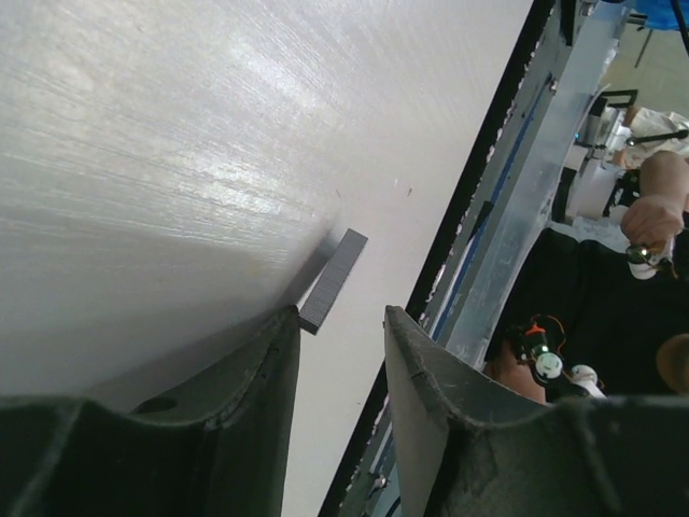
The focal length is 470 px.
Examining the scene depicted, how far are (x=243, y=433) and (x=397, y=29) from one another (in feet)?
0.400

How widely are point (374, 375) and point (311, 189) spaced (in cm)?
16.4

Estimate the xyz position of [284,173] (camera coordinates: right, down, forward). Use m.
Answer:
(-0.015, -0.022, 0.119)

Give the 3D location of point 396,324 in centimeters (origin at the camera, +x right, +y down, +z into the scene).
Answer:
(1.4, 1.7, 12.2)

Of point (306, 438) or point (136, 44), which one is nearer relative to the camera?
point (136, 44)

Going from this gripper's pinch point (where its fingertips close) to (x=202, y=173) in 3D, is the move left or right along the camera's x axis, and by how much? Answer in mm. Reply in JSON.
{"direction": "left", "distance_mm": 27}

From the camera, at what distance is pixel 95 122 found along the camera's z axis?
7.2 cm

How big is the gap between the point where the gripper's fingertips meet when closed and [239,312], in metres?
0.035

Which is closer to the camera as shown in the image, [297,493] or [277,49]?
[277,49]

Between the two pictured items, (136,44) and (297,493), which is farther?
(297,493)

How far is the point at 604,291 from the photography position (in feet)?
3.371

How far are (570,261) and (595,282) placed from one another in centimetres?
7.2

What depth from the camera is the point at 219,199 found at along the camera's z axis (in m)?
0.102

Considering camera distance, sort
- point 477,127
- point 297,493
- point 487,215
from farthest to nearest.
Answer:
point 487,215 > point 477,127 > point 297,493

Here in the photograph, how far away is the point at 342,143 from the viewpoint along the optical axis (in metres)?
0.139

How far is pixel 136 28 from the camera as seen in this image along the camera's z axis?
7.1cm

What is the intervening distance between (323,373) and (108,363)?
0.115 metres

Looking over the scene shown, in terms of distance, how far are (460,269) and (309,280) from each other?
0.220 metres

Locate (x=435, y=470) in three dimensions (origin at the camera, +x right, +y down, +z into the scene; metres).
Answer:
(0.014, 0.032, 0.069)

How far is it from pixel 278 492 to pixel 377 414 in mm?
210

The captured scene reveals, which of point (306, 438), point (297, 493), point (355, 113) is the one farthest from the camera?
point (297, 493)

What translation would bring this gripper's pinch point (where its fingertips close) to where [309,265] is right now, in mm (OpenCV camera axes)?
(-9, -16, 1)

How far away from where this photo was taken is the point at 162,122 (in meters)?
0.082

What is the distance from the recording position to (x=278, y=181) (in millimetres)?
118

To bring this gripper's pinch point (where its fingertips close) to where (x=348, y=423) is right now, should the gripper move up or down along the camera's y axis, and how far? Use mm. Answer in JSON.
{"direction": "down", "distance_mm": 75}

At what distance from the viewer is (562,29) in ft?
1.136

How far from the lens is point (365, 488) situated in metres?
0.363
